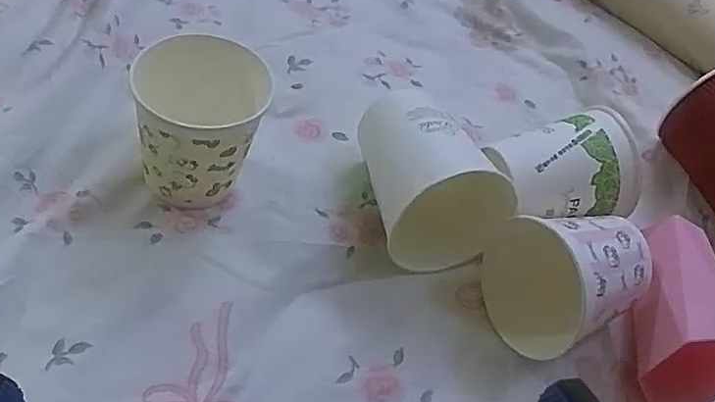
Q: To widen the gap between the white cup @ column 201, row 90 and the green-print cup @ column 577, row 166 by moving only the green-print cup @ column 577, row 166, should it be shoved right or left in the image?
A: right
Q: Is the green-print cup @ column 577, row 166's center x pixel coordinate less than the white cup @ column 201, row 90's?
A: no
